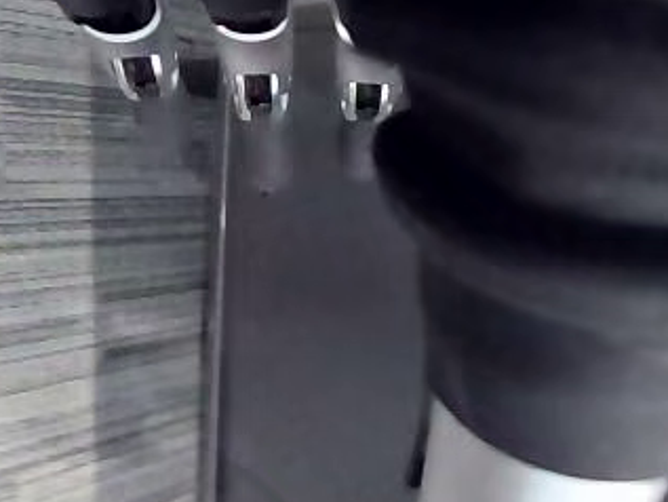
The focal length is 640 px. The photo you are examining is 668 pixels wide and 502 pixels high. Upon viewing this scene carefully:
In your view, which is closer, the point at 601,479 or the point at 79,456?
the point at 601,479

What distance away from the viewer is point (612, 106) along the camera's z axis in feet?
0.161

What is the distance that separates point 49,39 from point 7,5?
4.4 cm

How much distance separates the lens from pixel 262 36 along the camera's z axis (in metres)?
0.122

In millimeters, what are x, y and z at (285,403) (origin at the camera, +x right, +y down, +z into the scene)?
(-37, 117, 490)

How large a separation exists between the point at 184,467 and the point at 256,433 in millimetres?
376

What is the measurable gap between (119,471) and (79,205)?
13.20 inches

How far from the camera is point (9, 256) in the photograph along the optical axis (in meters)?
0.640

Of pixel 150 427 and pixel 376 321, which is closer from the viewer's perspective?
pixel 376 321

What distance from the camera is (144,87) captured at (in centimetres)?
18.9

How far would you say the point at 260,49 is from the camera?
0.129 m

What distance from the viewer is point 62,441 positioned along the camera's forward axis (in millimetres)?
724

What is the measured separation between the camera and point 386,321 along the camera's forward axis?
39.5cm

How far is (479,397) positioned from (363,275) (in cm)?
33.2

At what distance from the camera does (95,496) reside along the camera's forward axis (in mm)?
771

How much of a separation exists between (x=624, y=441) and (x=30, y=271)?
2.229 feet

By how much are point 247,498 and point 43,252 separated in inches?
12.94

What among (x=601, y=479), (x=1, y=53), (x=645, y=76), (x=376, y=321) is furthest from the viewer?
(x=1, y=53)

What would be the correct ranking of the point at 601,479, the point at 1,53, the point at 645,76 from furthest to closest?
the point at 1,53 → the point at 601,479 → the point at 645,76

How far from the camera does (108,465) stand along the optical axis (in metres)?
0.772

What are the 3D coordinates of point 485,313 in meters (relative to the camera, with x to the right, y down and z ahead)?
(0.015, 0.006, 0.062)

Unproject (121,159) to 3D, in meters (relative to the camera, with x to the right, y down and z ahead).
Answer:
(-0.230, -0.100, 0.694)
